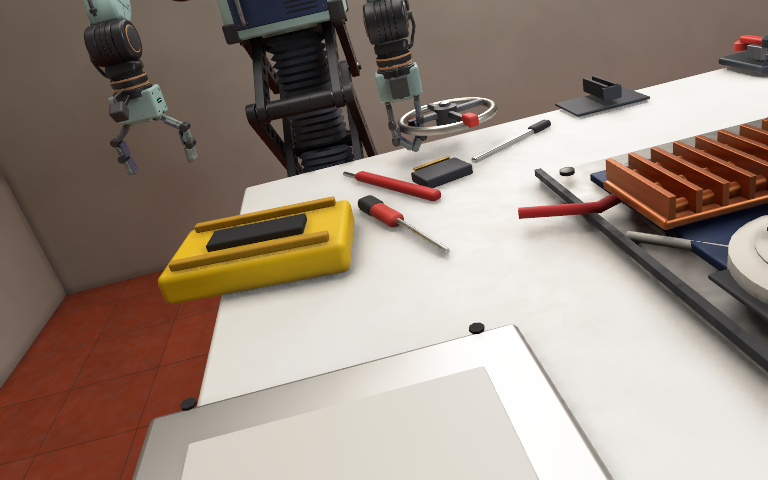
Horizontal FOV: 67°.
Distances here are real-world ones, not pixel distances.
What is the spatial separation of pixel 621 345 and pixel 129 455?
1516 millimetres

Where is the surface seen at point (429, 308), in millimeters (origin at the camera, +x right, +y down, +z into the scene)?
(51, 77, 660)

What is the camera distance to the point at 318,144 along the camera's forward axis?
61.16 inches

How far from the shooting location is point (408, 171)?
107.3cm

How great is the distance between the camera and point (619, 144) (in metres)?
0.973

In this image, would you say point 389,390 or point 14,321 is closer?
point 389,390

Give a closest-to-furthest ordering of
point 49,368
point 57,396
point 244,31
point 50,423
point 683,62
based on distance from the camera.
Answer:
point 244,31 → point 50,423 → point 57,396 → point 49,368 → point 683,62

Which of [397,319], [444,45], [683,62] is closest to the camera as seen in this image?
[397,319]

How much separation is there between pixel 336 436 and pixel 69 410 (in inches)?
68.73

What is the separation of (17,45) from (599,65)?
238.9cm

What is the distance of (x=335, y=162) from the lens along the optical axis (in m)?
1.584

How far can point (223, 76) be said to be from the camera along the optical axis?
2391 mm

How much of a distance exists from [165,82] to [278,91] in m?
0.913

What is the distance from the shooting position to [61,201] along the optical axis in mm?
2509

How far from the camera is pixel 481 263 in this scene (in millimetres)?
724

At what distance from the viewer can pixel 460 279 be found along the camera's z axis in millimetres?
701

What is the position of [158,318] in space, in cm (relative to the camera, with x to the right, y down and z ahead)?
(-88.8, 30.9, 229.9)

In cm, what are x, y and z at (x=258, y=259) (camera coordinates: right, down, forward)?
(-16.5, 2.6, 76.8)

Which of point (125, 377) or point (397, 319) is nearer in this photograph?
point (397, 319)

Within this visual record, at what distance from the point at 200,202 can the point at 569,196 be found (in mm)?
2103

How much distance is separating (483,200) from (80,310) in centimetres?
221.1

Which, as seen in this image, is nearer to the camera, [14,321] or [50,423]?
[50,423]

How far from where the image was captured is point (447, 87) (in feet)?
8.327
